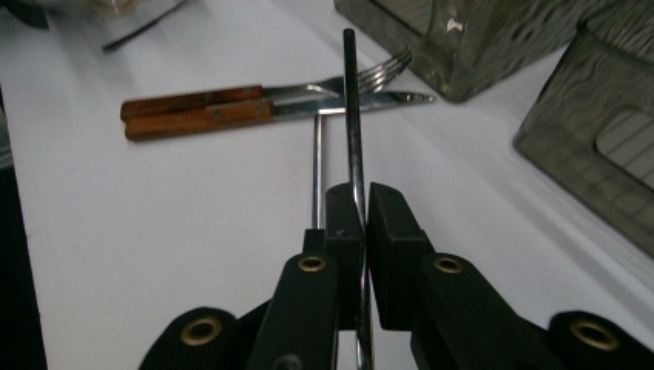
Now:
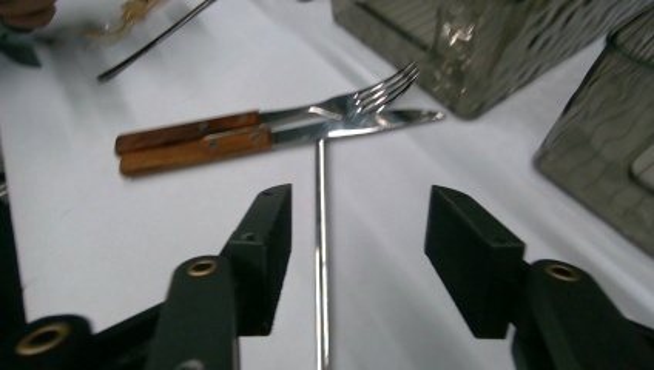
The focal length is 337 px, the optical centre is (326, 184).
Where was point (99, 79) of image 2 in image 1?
[104, 50]
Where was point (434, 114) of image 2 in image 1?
[425, 97]
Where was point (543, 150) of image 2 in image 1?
[522, 132]
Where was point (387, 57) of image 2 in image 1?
[384, 45]
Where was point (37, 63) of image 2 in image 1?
[46, 26]
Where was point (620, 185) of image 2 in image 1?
[587, 161]
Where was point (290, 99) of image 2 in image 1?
[291, 77]
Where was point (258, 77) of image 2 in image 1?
[261, 57]
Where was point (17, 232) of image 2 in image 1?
[21, 187]
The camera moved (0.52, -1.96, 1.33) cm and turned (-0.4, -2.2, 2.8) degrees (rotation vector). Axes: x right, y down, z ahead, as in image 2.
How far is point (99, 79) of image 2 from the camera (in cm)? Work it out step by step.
Match in image 1: (104, 50)
Lens distortion: small
Corrected for the turn = (104, 50) rotated by (0.4, 2.2, -2.8) degrees = (115, 61)
Disparity in y = 61 − 79 = -18 px
Pixels from centre = 61 − 184 = -123 px
Depth = (focal length × move down − pixels from centre × move ahead) ÷ disparity = (337 × (-1.96) − (-123) × 1.33) ÷ (-18) = (-660.52 − (-163.59)) ÷ (-18) = -496.93 ÷ (-18) = 27.6 cm
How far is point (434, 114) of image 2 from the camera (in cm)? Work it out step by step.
Match in image 1: (425, 97)
Lens distortion: small
Corrected for the turn = (425, 97) rotated by (0.4, 2.2, -2.8) degrees = (435, 88)
Disparity in y = 88 − 114 = -26 px
Pixels from centre = 88 − 184 = -96 px
Depth = (focal length × move down − pixels from centre × move ahead) ÷ disparity = (337 × (-1.96) − (-96) × 1.33) ÷ (-26) = (-660.52 − (-127.68)) ÷ (-26) = -532.84 ÷ (-26) = 20.5 cm
